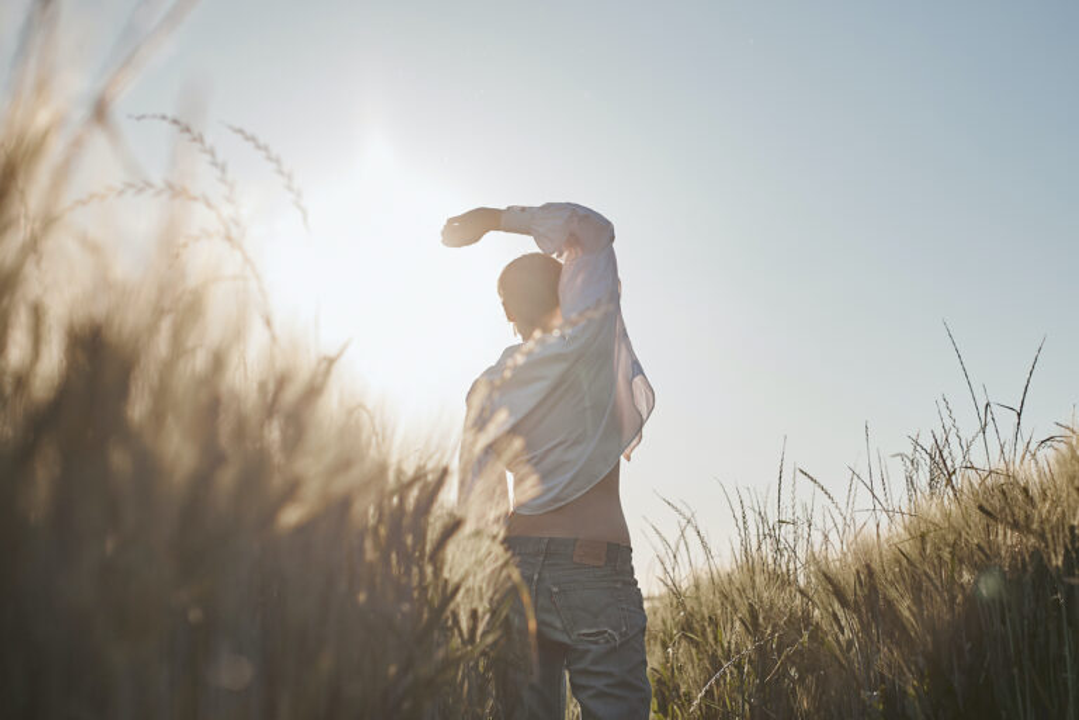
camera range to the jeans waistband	2.4 m
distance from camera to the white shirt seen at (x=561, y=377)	2.5 m
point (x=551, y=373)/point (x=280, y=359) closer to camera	point (x=280, y=359)
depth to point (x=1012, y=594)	2.5 m
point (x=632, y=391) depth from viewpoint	2.7 m
